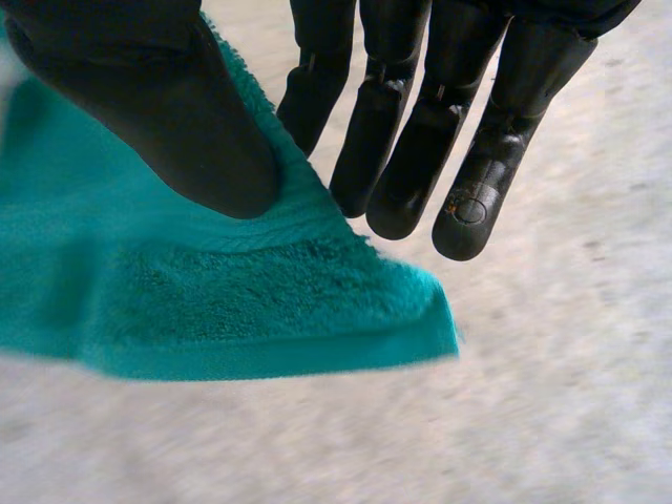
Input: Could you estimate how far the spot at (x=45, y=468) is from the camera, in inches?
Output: The depth is 19 inches.
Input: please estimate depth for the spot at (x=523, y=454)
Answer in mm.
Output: 549 millimeters or so.
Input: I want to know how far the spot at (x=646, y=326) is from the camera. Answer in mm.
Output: 587 millimeters from the camera.
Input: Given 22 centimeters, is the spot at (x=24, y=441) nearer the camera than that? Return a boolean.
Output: false
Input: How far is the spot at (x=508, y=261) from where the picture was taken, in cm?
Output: About 59 centimeters from the camera.
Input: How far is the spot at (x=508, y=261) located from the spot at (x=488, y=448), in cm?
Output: Straight line: 25 centimeters.
